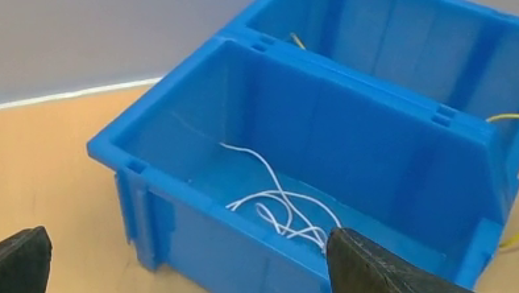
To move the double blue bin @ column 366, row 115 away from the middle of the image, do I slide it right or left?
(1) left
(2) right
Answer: (2)
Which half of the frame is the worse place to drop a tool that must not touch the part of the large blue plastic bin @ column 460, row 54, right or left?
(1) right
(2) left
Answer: (1)
